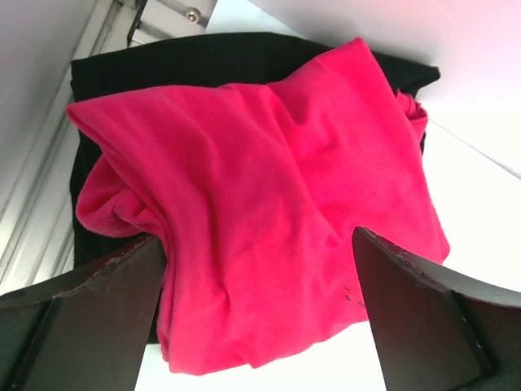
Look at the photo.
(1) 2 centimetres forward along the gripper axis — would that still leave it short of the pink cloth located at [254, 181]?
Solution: yes
